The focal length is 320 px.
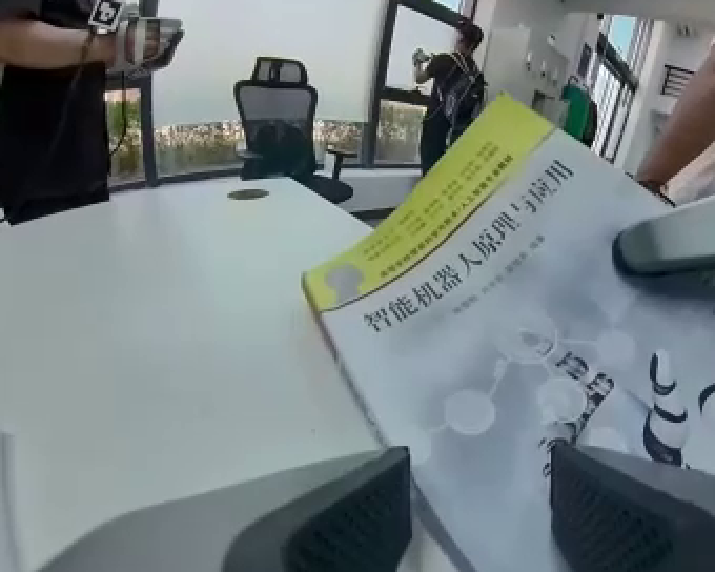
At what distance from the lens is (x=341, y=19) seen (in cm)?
207.8

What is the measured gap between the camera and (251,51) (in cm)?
195.3

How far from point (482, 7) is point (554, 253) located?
3.490m

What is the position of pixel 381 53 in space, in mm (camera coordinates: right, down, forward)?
(72, -1873, 2305)

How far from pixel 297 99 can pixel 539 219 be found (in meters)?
2.121

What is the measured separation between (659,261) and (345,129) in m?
2.778

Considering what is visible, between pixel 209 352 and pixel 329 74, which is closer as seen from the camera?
pixel 209 352

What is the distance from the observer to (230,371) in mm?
168

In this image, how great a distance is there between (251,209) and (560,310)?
370 millimetres

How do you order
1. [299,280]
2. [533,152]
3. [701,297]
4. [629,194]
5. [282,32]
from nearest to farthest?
[701,297], [629,194], [533,152], [299,280], [282,32]

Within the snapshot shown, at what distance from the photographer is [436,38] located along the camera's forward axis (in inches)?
96.52

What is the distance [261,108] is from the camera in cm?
179.9

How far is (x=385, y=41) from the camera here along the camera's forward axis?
88.83 inches

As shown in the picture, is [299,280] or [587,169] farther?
[299,280]

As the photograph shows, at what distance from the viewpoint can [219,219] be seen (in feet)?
1.206

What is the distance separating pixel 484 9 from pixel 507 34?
0.452 meters

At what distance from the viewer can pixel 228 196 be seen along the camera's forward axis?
445 millimetres

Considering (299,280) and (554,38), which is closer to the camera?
(299,280)

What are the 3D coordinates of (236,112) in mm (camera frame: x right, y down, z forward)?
(-882, -1158, 2122)

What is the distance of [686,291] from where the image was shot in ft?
0.307

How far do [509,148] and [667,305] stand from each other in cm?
12.0

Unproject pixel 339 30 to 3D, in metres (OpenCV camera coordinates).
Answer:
(-0.267, -1.895, 2.115)

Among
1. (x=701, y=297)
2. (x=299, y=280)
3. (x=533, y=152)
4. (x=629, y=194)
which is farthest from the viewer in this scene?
(x=299, y=280)
